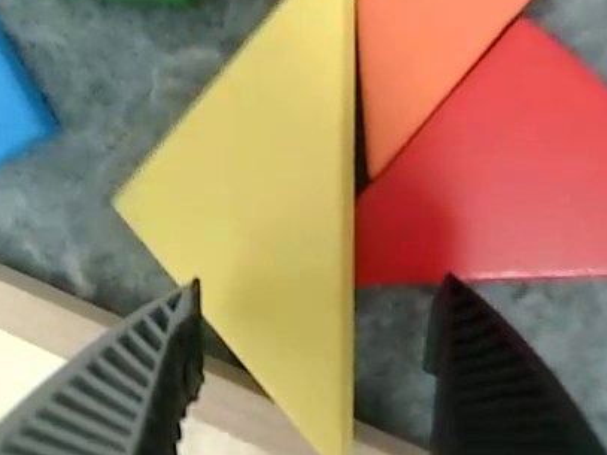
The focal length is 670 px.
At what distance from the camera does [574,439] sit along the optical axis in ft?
0.284

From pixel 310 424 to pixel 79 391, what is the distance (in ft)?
0.162

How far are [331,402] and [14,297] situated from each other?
0.224 ft

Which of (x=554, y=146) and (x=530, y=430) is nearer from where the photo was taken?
(x=530, y=430)

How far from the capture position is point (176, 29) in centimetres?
13.6

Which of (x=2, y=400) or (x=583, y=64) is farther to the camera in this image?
(x=2, y=400)

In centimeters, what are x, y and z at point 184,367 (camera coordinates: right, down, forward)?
(-2.0, 2.3, 11.2)

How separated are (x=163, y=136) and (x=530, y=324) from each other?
0.276ft

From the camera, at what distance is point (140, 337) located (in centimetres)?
10.7

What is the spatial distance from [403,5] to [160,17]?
49 mm

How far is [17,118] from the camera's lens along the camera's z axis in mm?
134

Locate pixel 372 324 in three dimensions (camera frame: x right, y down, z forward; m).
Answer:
(0.014, 0.020, 0.142)

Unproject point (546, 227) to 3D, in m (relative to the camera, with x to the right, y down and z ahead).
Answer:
(0.045, 0.000, 0.128)

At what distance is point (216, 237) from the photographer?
13.1 cm

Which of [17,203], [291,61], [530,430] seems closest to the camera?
[530,430]

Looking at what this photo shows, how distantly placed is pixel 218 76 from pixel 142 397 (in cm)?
6.9

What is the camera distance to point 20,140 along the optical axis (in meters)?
0.135

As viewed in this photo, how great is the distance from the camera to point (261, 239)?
128 millimetres

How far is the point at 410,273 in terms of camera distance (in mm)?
132

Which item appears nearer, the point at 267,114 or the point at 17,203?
the point at 267,114

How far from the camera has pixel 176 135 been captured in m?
0.132

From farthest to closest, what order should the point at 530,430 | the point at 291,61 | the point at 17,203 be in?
the point at 17,203 → the point at 291,61 → the point at 530,430

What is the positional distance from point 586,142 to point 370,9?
0.046m
